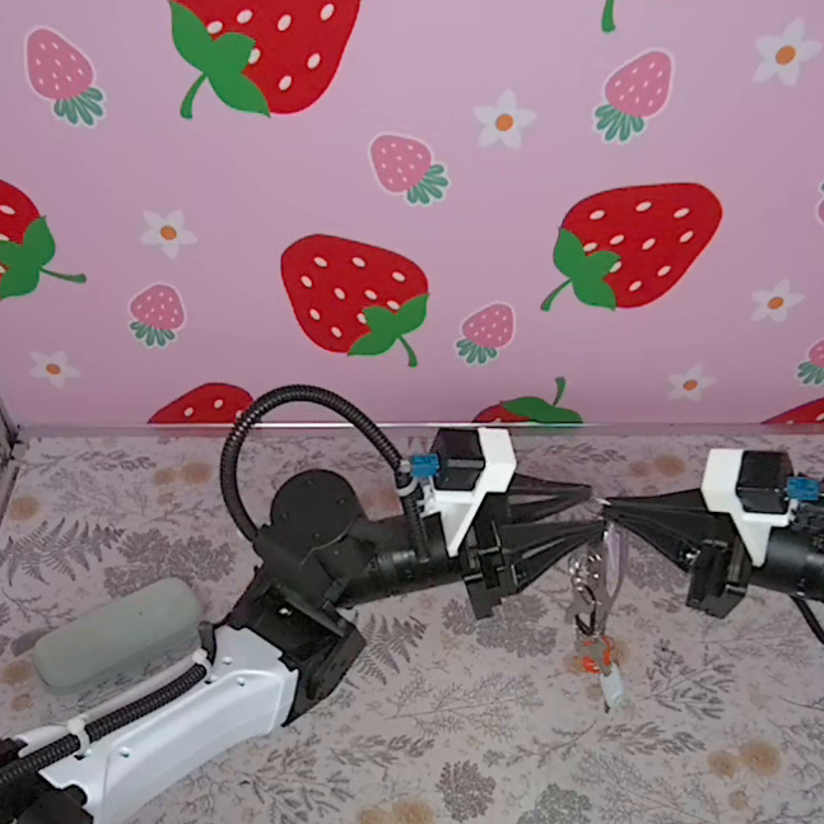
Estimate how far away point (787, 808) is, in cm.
91.6
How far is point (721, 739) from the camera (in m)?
0.963
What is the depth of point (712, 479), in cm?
56.7
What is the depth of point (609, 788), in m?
0.926
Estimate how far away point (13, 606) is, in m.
1.068
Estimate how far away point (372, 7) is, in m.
0.876
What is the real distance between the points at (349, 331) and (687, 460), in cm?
46.9
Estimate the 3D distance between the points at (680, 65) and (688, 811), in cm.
73.5
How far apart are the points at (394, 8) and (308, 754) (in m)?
0.732
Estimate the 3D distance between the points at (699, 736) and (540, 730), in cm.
16.5
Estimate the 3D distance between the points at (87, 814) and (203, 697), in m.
0.113
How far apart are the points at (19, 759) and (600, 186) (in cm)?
84.1
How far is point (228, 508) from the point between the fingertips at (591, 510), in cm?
25.8
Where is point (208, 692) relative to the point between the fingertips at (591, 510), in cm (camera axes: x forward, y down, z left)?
-10.1, 11.0, 25.1
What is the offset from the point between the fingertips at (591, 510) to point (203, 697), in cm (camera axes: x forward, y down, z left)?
-10.5, 11.2, 25.3
